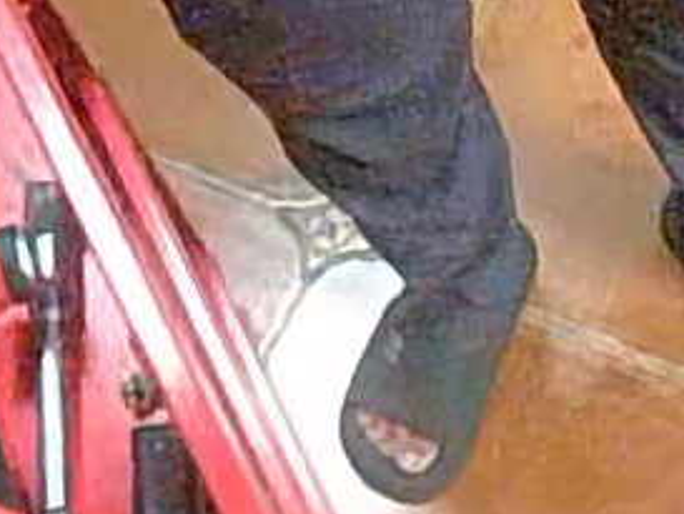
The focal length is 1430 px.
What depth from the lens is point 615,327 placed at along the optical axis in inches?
46.63

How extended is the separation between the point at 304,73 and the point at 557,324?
1.626 feet

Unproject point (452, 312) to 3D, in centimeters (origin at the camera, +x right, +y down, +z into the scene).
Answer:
(8.6, 4.3, 111.5)

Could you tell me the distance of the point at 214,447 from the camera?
19.33 inches

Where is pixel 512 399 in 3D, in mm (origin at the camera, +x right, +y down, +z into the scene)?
(141, 119, 1180)

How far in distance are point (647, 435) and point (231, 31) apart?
582mm

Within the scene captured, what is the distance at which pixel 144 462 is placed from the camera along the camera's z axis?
511 millimetres

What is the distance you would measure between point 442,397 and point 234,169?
11.48 inches

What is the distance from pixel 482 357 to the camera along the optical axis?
114.4cm

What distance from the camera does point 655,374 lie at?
116.9cm

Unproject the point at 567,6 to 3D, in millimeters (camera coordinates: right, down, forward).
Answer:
(194, -216, 1226)

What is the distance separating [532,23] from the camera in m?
1.23

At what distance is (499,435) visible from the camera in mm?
1173

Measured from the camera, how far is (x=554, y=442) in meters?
1.17

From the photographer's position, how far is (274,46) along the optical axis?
741mm
